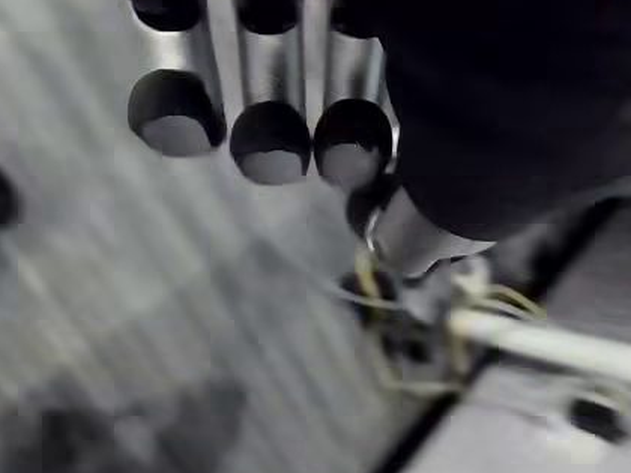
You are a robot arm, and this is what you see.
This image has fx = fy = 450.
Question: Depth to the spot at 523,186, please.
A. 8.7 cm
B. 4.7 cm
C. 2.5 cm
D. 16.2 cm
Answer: A.

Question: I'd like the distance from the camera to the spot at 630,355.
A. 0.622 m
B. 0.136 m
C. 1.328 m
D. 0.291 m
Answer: A.

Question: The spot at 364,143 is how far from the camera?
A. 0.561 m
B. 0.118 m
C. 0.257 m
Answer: B.

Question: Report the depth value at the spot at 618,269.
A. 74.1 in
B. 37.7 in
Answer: B.

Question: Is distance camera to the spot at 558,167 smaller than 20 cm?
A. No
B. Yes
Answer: B.

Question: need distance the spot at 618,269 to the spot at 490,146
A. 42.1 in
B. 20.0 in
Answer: A.

